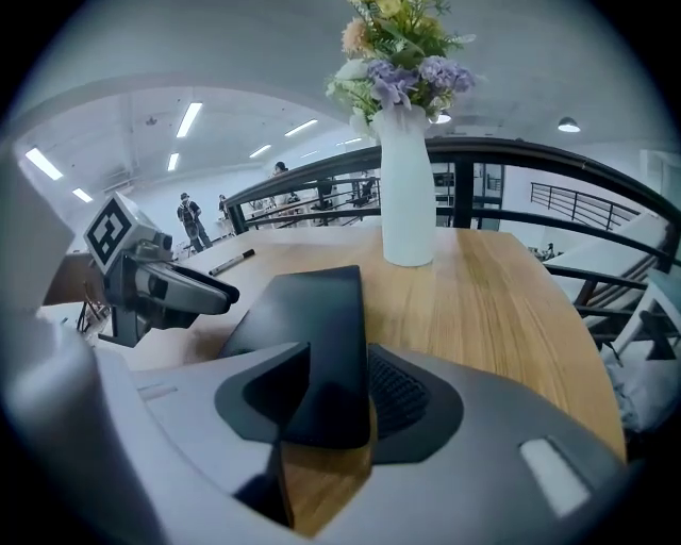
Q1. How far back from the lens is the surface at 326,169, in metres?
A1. 0.607 m.

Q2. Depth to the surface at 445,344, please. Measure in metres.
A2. 0.122 m.

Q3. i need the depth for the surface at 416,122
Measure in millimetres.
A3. 163 mm.

